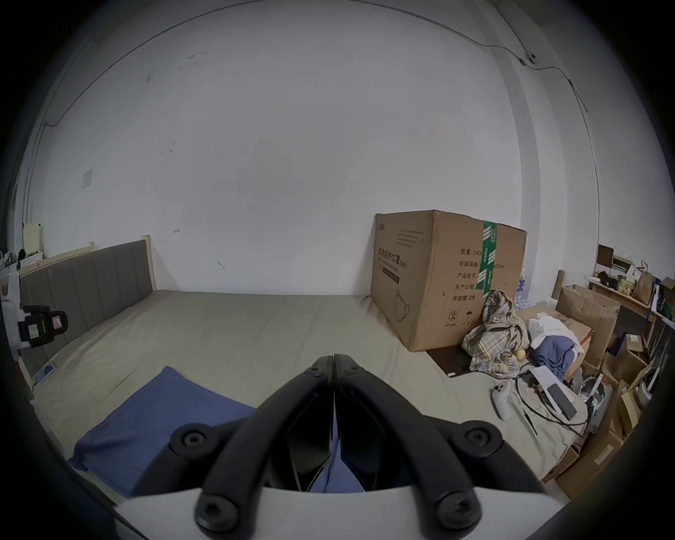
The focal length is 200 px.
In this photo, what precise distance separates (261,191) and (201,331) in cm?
78.4

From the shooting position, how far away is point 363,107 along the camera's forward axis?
0.94 m

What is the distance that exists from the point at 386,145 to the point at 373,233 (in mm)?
546

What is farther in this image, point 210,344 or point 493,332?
point 210,344

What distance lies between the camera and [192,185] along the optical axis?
940 millimetres

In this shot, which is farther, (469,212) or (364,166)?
(469,212)

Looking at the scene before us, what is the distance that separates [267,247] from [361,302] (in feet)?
2.03

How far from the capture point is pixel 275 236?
108.4 cm

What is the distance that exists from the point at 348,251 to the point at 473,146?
48.66 inches

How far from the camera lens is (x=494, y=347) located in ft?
1.60

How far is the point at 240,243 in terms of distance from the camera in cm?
106.9

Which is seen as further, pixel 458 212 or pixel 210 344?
pixel 458 212

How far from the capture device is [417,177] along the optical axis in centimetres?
108.4

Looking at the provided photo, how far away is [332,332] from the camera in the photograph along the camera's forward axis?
769 mm

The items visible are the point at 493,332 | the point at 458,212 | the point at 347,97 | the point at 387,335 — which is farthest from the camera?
the point at 458,212

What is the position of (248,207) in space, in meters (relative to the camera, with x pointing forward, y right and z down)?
(1.026, -0.503, -0.356)

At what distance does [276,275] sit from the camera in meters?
1.14

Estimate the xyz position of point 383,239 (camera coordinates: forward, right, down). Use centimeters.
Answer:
(100.7, 23.7, -16.2)

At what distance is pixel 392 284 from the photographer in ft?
2.86

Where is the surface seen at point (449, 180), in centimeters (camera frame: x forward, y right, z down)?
(110.3, 73.7, -59.7)

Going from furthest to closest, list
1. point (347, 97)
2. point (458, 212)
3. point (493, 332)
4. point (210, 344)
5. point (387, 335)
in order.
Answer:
point (458, 212) → point (347, 97) → point (387, 335) → point (210, 344) → point (493, 332)

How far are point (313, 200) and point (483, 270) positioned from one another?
896mm

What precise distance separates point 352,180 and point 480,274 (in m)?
0.81
